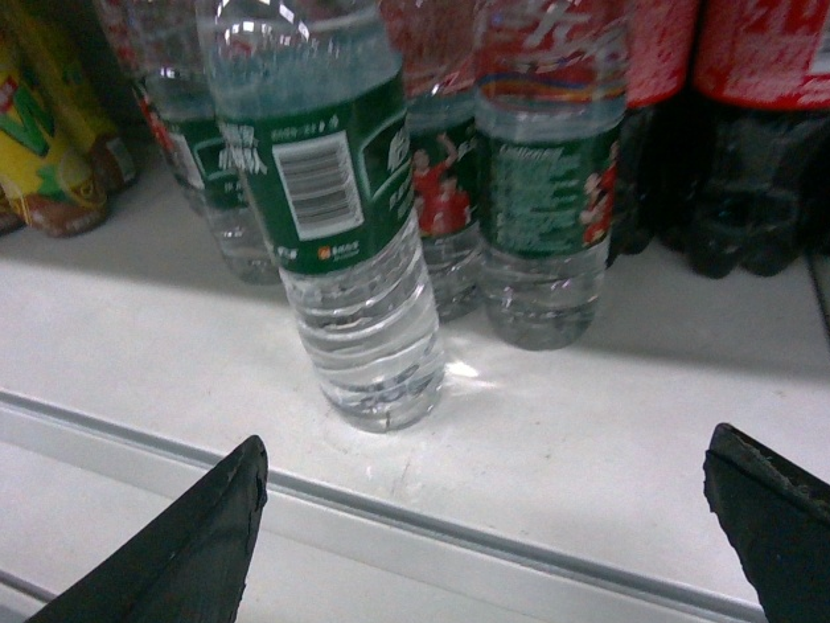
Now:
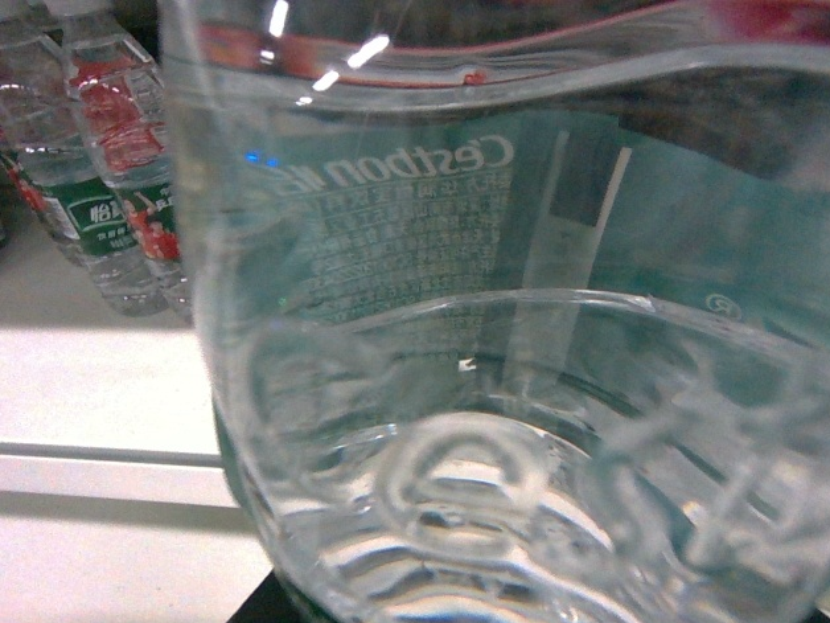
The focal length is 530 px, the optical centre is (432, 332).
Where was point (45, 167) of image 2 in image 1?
[173, 94]
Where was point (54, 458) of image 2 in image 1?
[150, 452]
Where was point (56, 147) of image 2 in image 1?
[188, 73]
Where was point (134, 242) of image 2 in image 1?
hidden
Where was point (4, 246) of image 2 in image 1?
[133, 186]
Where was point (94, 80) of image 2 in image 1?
out of view
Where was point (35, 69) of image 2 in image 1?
out of view
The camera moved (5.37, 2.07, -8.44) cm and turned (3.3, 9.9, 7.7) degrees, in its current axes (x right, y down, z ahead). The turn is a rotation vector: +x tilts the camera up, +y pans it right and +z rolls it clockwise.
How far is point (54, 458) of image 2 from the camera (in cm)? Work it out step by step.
Same point in image 1: (150, 452)
Lens distortion: small
Without the rotation = (150, 452) rotated by (-3.3, -9.9, -7.7) degrees = (37, 549)
Disparity in y = 549 - 458 = 91 px
Pixels from centre = 549 - 332 = 217 px
Depth = (focal length × move down - pixels from centre × move ahead) / disparity = (530 × 2.07 - 217 × (-8.44)) / 91 = (1097.1 - (-1831.48)) / 91 = 2928.58 / 91 = 32.2 cm
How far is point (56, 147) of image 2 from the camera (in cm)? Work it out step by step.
Same point in image 1: (188, 73)
Lens distortion: small
Without the rotation = (188, 73) rotated by (-3.3, -9.9, -7.7) degrees = (40, 128)
Disparity in y = 128 - 147 = -19 px
Pixels from centre = 128 - 332 = -204 px
Depth = (focal length × move down - pixels from centre × move ahead) / disparity = (530 × 2.07 - (-204) × (-8.44)) / (-19) = (1097.1 - 1721.76) / (-19) = -624.66 / (-19) = 32.9 cm
